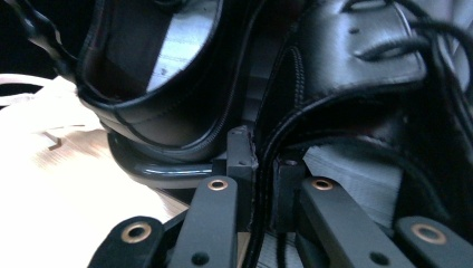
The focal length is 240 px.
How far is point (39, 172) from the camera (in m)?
0.317
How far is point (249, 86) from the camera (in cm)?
18.6
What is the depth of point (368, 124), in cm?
7.8
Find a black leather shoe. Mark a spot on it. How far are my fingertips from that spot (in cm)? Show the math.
Where the fingertips would meet: at (254, 152), depth ~ 11.2 cm
Black leather shoe: at (162, 89), depth ~ 11.1 cm
Ahead = object depth - fingertip depth = 11.1 - 11.2 = -0.1 cm
Right of the fingertips ~ -4.3 cm
Down from the fingertips ~ -2.9 cm
Total distance = sqrt(ahead**2 + right**2 + down**2) = sqrt((-0.1)**2 + (-4.3)**2 + (-2.9)**2) = 5.2 cm
